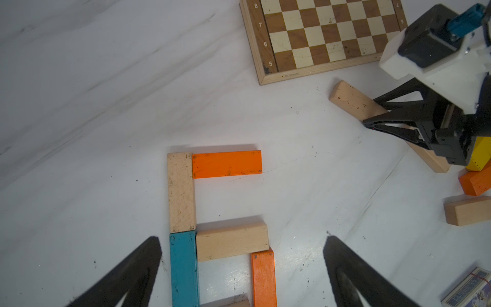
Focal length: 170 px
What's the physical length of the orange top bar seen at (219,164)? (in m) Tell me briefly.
Around 0.088 metres long.
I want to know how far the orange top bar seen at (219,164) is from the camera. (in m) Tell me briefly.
Close to 0.219 metres.
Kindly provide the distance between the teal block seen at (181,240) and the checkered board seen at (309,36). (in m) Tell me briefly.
Straight line: 0.296 metres.
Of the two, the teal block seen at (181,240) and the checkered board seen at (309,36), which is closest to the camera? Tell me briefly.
The teal block.
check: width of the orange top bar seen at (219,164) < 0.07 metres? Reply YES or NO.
YES
